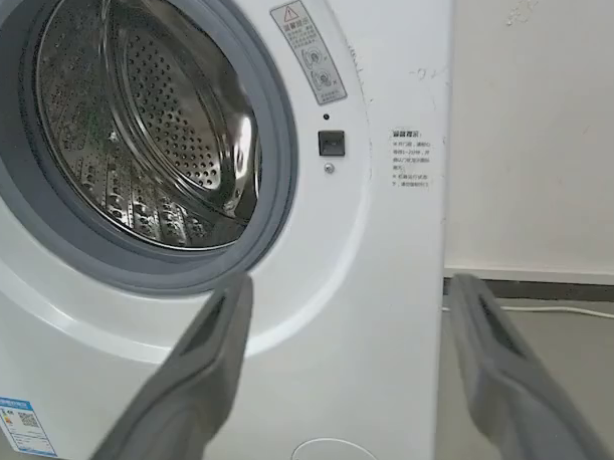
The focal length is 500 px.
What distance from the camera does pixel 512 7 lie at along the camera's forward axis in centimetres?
78.1

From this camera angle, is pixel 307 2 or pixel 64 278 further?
pixel 64 278

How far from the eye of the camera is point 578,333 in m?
0.873

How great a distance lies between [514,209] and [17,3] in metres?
0.809

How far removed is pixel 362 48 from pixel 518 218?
0.669m

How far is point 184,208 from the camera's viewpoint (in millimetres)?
896

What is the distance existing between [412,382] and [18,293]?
455 millimetres

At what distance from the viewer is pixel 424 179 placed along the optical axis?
0.391 metres

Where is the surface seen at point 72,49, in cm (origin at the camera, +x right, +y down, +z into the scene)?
(-26.3, -20.3, 57.7)

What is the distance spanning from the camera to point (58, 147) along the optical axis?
60.3 centimetres

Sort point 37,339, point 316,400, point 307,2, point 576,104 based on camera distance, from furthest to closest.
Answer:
point 576,104 → point 37,339 → point 316,400 → point 307,2

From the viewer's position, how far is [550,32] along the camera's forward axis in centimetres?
78.1

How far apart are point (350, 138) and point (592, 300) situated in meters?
0.781

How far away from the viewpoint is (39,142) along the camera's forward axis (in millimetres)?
571

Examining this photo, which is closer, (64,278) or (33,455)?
(64,278)

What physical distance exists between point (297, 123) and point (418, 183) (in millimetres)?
114

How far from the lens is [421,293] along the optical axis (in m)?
0.435

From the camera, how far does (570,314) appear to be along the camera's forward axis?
928 mm

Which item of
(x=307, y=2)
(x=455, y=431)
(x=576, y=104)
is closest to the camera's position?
(x=307, y=2)

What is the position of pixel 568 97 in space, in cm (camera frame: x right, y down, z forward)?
(44.0, -22.4, 81.2)

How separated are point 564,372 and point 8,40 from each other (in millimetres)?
883

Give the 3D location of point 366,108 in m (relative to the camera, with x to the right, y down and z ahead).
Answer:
(0.046, -0.093, 0.382)

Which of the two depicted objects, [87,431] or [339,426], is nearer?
[339,426]
